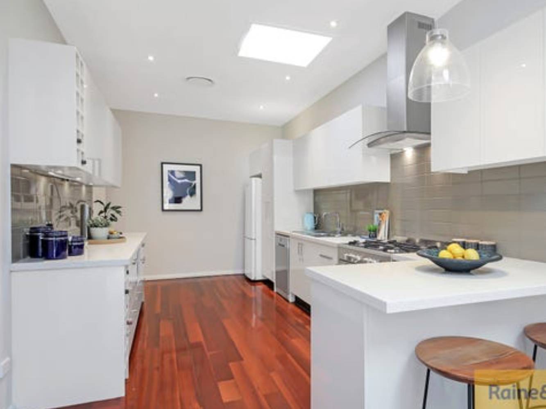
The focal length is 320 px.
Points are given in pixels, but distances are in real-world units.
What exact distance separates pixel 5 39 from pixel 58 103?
0.42 metres

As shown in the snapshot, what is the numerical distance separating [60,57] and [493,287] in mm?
2715

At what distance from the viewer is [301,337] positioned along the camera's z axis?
2971mm

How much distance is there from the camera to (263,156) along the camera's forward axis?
4988mm

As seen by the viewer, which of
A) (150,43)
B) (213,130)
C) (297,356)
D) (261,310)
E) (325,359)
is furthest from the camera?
(213,130)

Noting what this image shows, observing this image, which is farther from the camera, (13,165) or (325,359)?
(13,165)

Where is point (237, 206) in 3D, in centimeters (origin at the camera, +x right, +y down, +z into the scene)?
(-65, 3, 579)

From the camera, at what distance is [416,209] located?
2951 mm

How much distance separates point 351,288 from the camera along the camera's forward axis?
4.21 feet

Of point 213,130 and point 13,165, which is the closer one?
point 13,165

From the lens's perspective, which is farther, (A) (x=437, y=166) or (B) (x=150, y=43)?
(B) (x=150, y=43)

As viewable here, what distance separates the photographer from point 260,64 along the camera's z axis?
11.6 ft

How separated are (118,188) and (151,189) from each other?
491mm

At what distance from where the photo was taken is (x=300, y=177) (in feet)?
14.5

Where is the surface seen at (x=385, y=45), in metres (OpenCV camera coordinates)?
(1.10, -1.56, 3.12)

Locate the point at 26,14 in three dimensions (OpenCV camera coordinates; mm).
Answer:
(-1679, -1298, 2170)

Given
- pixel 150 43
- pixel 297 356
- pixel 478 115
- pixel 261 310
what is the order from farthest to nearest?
pixel 261 310, pixel 150 43, pixel 297 356, pixel 478 115

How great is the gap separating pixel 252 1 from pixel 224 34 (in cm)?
54

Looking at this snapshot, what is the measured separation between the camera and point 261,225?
5.03 metres

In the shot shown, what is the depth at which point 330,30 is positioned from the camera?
2855 mm

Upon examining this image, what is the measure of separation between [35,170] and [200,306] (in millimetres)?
2317

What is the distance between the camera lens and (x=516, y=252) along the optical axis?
2.09 m

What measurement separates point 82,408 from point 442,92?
279 cm
